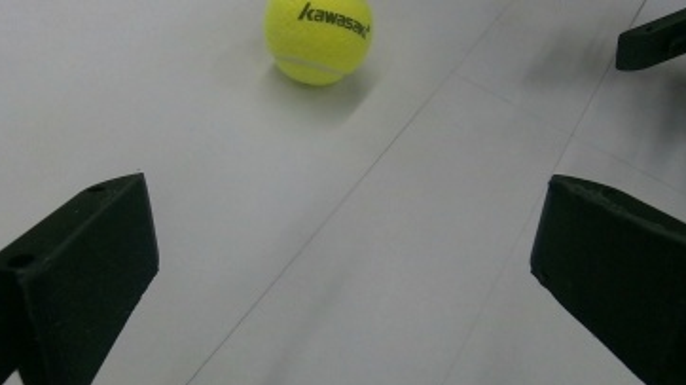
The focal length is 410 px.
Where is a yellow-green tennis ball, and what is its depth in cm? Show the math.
Pixel: (317, 29)
Endpoints: (268, 42), (370, 42)
Size in the image = 370 − 268 = 102 px
Actual size ≈ 6.1 cm
Distance from the camera = focal length × actual size / size in the image = 410 × 6.1 / 102 = 24.5 cm
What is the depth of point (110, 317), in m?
0.07
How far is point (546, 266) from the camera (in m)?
0.09
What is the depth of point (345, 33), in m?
0.23
